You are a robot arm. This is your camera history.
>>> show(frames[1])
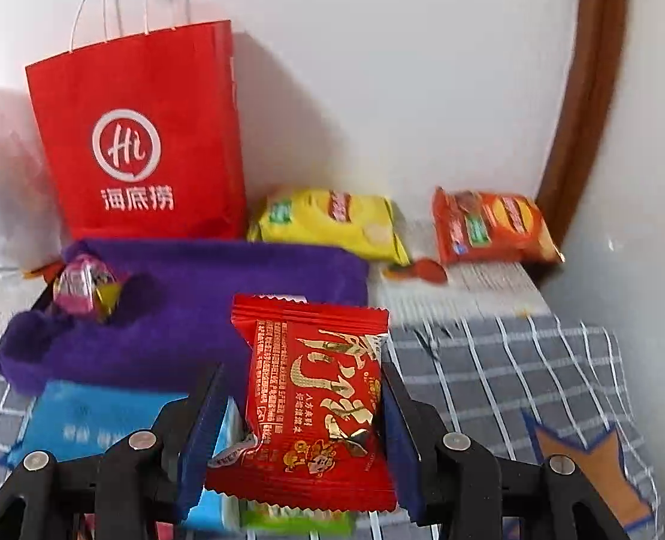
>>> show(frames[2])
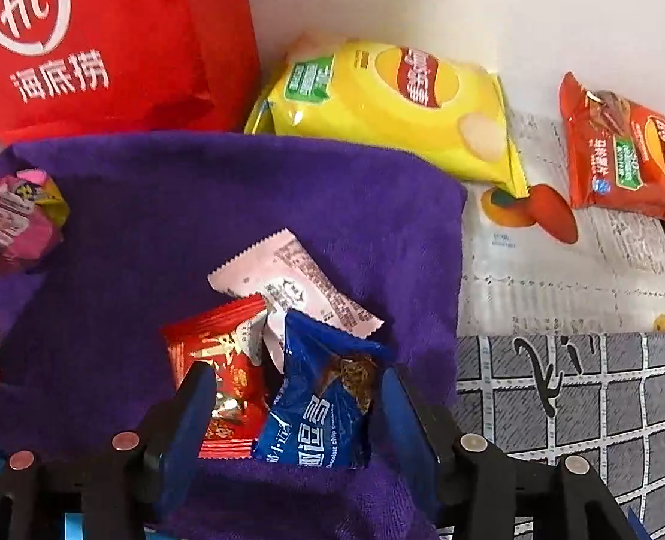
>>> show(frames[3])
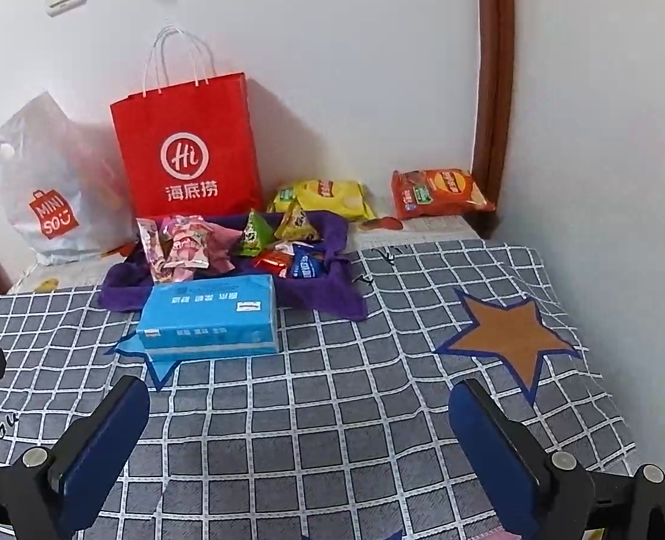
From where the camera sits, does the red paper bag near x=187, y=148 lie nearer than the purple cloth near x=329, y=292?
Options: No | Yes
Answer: No
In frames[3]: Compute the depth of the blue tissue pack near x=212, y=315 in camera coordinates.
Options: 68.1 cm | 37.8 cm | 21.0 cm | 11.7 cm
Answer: 37.8 cm
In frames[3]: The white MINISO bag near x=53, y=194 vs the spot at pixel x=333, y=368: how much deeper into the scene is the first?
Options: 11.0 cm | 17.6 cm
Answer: 11.0 cm
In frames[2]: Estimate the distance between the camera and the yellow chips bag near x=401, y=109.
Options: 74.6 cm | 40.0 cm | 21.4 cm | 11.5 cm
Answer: 21.4 cm
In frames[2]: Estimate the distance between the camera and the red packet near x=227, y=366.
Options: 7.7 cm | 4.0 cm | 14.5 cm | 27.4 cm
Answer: 14.5 cm
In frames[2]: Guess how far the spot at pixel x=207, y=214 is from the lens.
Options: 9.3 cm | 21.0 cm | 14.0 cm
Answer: 21.0 cm
